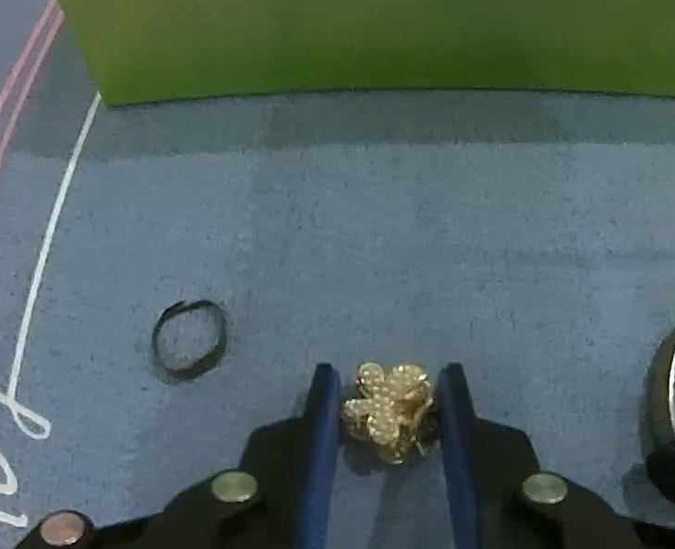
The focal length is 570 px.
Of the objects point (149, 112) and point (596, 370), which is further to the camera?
point (149, 112)

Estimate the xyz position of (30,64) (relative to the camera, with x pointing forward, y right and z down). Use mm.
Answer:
(187, -122, -79)

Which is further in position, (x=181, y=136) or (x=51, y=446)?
(x=181, y=136)

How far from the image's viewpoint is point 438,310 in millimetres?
143

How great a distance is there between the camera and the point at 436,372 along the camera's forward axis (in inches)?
5.36

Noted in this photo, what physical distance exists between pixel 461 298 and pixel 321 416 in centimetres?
5.7

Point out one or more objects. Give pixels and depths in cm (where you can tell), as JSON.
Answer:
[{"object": "blue bedspread", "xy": [477, 223], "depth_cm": 15.4}, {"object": "black ring", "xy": [192, 340]}, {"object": "open green box", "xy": [460, 0], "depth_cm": 14.0}]

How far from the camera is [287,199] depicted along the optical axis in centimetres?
15.8

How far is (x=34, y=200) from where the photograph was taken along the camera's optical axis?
0.160m

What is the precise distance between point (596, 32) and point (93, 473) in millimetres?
186

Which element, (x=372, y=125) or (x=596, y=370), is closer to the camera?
(x=596, y=370)

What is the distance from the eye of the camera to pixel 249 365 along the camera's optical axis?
0.138 metres

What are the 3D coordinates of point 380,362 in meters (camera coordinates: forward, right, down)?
(0.137, 0.010, 0.022)

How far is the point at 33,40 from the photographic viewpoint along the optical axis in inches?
7.62

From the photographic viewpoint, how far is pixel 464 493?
0.083m

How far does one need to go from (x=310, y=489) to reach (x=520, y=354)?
7.5 cm

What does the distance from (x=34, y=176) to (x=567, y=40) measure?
0.173 meters

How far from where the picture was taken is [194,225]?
155 mm
